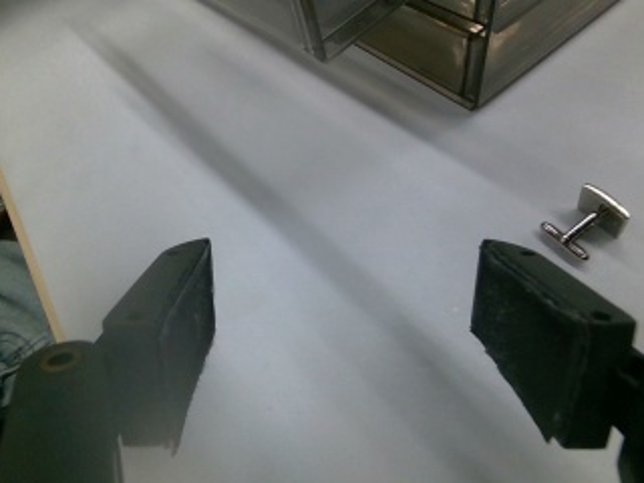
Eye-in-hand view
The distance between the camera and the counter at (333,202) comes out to 17.5 cm.
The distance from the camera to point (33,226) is 19.9 cm.
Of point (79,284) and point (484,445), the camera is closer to point (484,445).
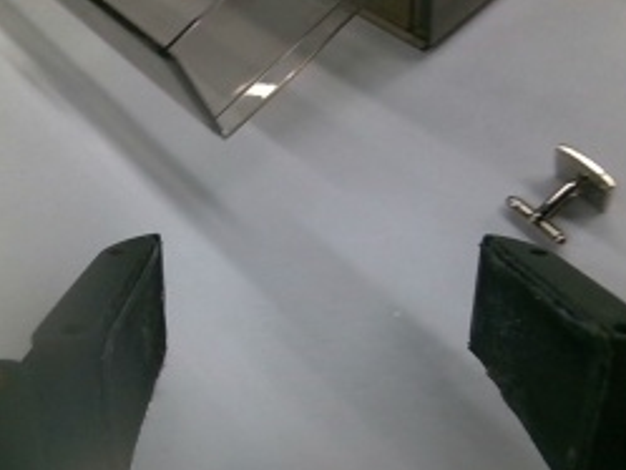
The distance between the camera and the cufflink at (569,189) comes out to 14.1 cm.
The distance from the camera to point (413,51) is 18.1 cm.
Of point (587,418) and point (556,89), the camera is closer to point (587,418).
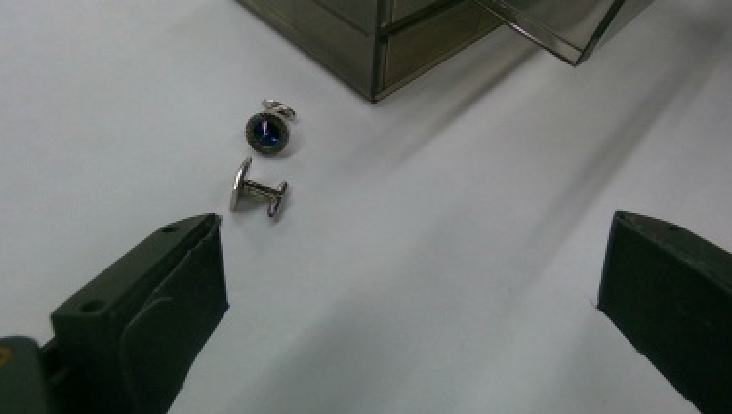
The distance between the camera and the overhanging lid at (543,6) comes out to 11.8 cm.
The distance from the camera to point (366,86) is 19.5 cm.
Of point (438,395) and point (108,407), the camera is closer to point (108,407).
